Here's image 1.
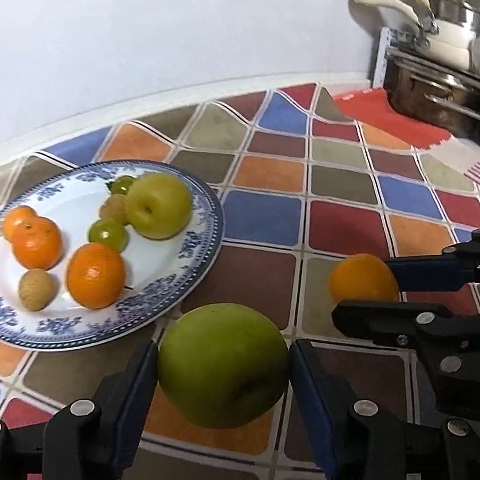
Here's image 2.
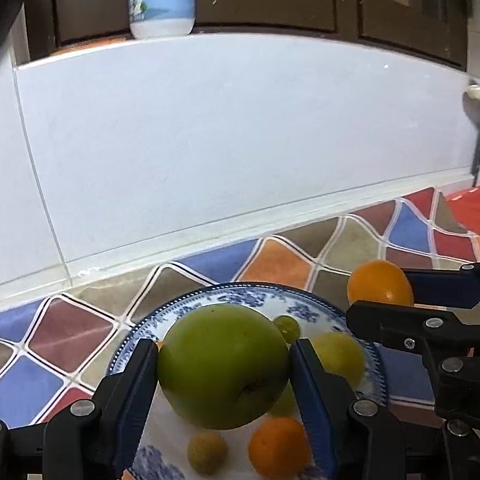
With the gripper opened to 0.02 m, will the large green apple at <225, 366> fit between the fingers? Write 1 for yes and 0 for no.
0

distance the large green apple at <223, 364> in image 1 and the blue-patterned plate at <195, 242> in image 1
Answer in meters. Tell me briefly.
That's roughly 0.140 m.

